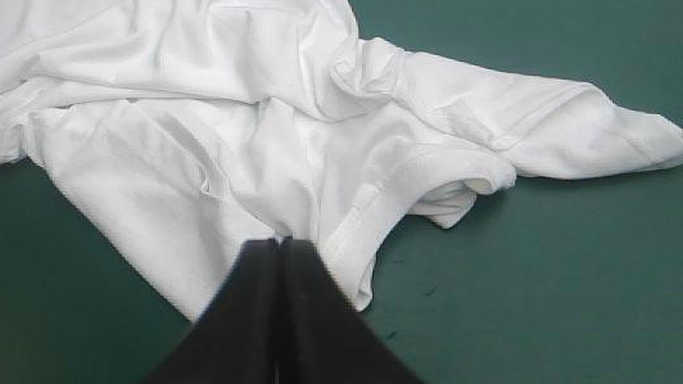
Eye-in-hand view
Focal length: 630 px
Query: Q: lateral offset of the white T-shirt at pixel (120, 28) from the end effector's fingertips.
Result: Left 11.4 cm.
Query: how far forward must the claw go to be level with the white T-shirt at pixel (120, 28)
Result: 35.7 cm.
